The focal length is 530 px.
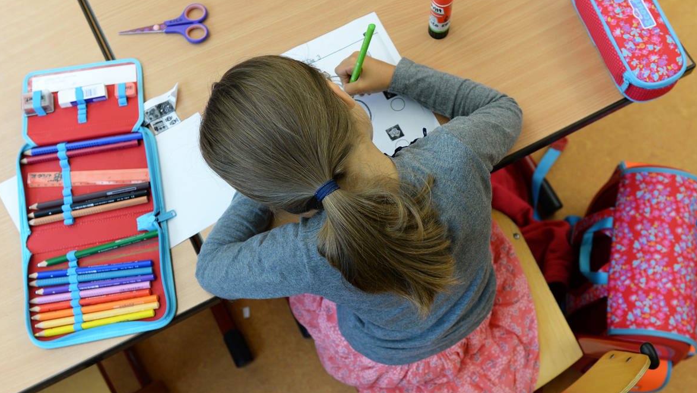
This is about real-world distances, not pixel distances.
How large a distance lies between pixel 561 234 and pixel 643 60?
1.99ft

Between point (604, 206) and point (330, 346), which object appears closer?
point (330, 346)

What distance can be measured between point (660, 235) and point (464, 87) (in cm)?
61

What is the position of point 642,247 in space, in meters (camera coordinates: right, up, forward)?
(0.66, -0.11, 1.16)

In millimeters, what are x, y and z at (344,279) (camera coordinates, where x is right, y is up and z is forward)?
(-6, -115, 742)

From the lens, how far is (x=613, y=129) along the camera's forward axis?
1680mm

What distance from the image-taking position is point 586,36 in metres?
0.98

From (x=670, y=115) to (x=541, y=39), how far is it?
970 mm

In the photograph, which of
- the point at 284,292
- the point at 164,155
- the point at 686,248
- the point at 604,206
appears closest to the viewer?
the point at 284,292

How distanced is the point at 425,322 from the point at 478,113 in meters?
0.35

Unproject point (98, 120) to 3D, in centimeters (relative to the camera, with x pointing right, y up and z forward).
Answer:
(-45, 14, 98)

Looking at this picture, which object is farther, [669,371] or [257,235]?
[669,371]

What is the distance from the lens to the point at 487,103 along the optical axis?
0.91 m

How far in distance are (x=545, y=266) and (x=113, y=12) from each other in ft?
3.79

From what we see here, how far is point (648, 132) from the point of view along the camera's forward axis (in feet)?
5.48

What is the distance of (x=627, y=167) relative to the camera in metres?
1.30

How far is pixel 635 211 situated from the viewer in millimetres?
1194

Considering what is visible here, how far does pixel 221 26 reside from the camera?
102 cm

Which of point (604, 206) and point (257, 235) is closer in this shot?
point (257, 235)

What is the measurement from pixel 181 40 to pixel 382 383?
2.53 feet

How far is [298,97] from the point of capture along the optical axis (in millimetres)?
676

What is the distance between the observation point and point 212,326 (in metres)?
1.62

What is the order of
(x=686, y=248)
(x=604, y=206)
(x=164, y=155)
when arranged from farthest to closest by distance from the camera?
(x=604, y=206) > (x=686, y=248) > (x=164, y=155)
